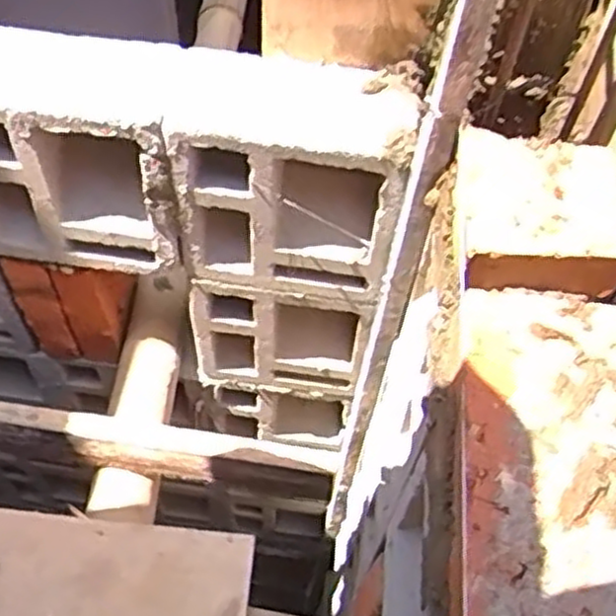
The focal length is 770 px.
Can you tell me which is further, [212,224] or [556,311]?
[212,224]

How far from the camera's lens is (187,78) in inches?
26.28

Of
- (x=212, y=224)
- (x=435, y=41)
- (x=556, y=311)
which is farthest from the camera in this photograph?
(x=212, y=224)

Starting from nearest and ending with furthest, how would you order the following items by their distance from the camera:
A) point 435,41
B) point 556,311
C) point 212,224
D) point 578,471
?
point 578,471, point 556,311, point 435,41, point 212,224

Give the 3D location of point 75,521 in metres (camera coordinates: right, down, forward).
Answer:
(-0.204, 0.188, 0.673)

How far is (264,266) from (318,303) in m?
0.074

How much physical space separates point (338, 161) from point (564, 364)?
0.271 m

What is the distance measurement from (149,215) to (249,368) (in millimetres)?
268

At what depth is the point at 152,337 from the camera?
2.921 ft

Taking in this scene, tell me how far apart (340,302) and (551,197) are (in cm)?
31.3

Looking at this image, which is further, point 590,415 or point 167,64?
point 167,64

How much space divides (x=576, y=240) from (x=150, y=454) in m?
0.473

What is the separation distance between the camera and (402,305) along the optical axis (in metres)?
0.687

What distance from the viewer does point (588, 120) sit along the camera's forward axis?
0.582 m

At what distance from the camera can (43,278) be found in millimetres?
806

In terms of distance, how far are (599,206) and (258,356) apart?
0.478 m

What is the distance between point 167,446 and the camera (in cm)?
75.4

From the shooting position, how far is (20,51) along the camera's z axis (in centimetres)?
69.0

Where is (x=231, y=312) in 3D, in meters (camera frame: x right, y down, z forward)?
(-0.081, 0.005, 0.806)

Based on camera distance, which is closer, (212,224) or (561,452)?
(561,452)

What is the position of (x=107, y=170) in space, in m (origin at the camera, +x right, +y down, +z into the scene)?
(-0.178, -0.122, 0.677)

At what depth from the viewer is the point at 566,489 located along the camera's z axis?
1.227 ft

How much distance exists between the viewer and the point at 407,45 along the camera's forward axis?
0.638 m
